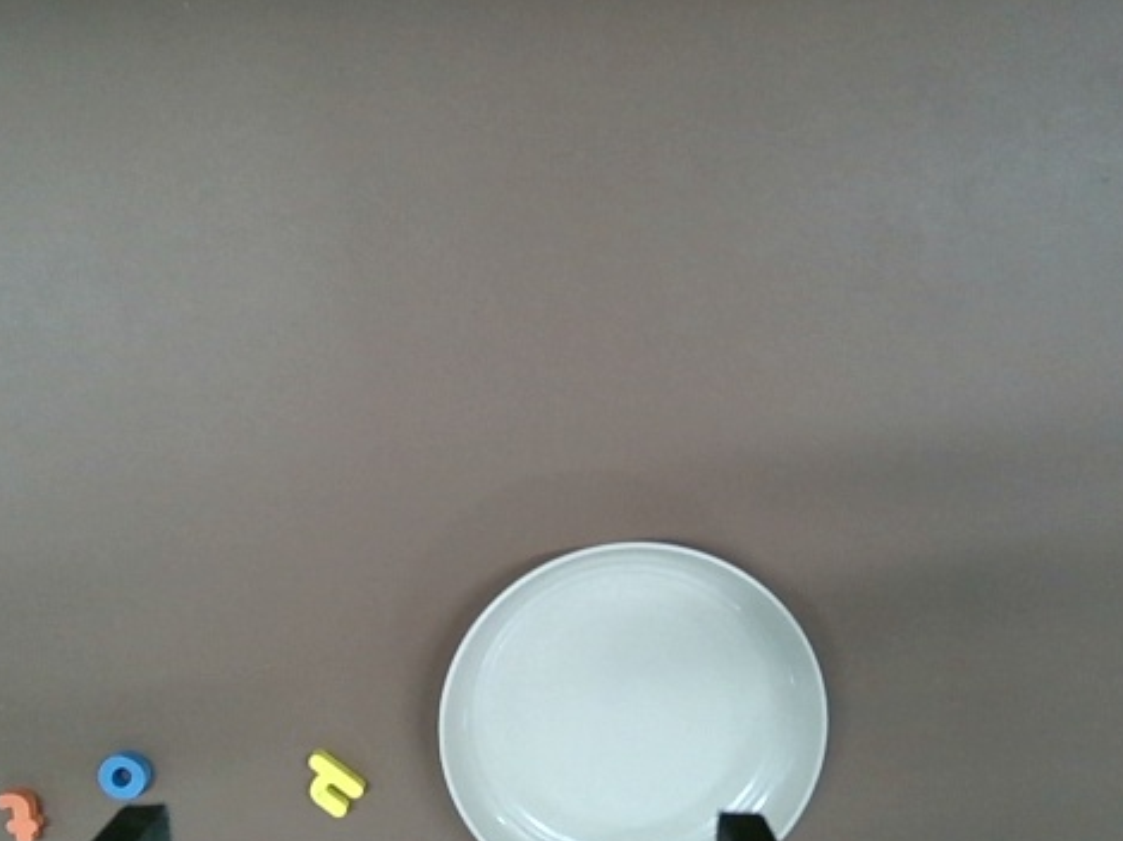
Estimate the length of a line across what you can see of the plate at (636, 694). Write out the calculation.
Physical size ≈ 19.8 cm
Edge pixels: (478, 837), (784, 607)
Size in pixels = √((784 - 478)² + (837 - 607)²) = 383 px
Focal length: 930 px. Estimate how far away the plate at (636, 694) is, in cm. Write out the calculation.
Distance from the camera = focal length × physical size / size in pixels = 930 × 19.8 / 383 = 48.1 cm
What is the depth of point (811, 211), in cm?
45.2
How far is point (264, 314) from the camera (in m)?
0.459
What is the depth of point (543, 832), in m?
0.496
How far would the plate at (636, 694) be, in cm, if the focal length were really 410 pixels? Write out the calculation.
Distance from the camera = focal length × physical size / size in pixels = 410 × 19.8 / 383 = 21.2 cm
